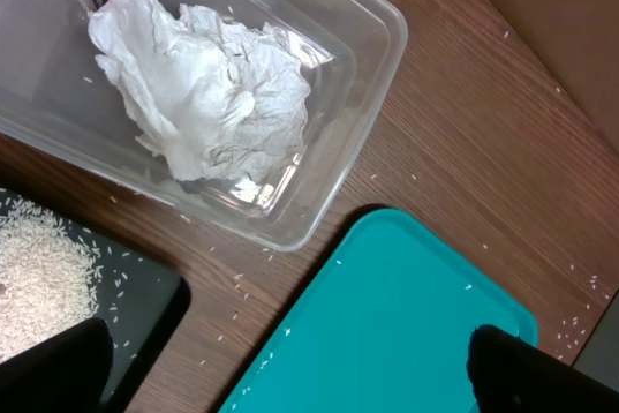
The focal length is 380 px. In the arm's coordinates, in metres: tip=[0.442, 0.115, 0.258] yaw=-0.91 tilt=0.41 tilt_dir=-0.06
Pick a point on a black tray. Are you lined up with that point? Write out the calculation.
Black tray: pixel (153, 302)
Going straight down, the gripper lands at: (212, 201)
Offset right in the image ≈ -0.055 m
Offset up in the image ≈ -0.094 m
Image right, in the arm's axes = (cos(yaw), sin(yaw)) = (cos(-0.91), sin(-0.91)) = (0.614, -0.790)
Image up, in the arm's axes = (-sin(yaw), cos(yaw)) = (0.790, 0.614)
Move = offset right × image right + offset up × image up = -0.055 × (0.614, -0.790) + (-0.094) × (0.790, 0.614) = (-0.108, -0.014) m
Goal = tip + move = (0.442, 0.115) + (-0.108, -0.014) = (0.334, 0.101) m
Distance to move = √((-0.108)² + (-0.014)²) = 0.109 m
Lined up (within 0.02 m)? 0.109 ≥ 0.02, so no
